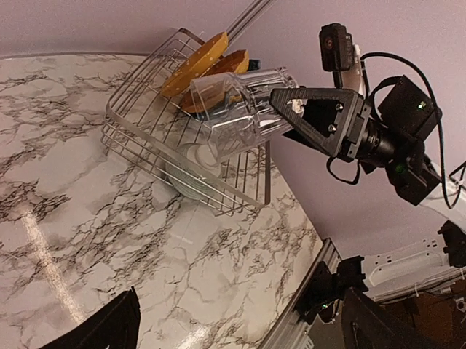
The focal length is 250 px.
Quick sanity check: the spot at pixel (182, 225) more than 33 inches out from the camera?
Answer: no
How far away from the viewer does the spot at pixel (175, 296) sit?
Answer: approximately 13.3 inches
The spot at pixel (240, 53) and the spot at pixel (195, 169): which of them is farther from the lens?
Answer: the spot at pixel (240, 53)
Tell me the distance from the camera to the spot at pixel (379, 296).
Answer: approximately 25.5 inches
How far does the spot at pixel (202, 272) lie from the point of view of this shot?
Answer: approximately 15.4 inches
